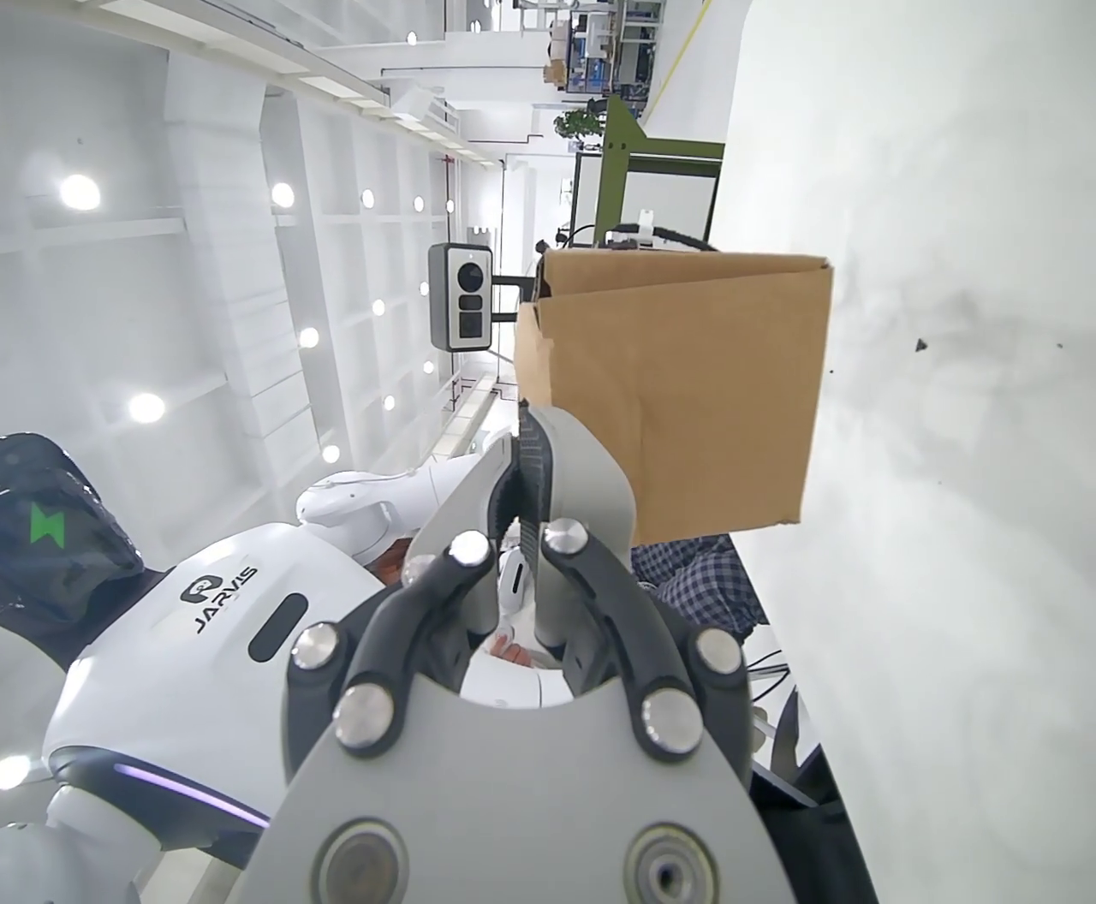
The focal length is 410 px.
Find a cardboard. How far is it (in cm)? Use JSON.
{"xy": [687, 359], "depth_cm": 13.3}
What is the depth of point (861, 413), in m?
0.26
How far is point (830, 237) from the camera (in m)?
0.30
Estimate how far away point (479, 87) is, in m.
4.49
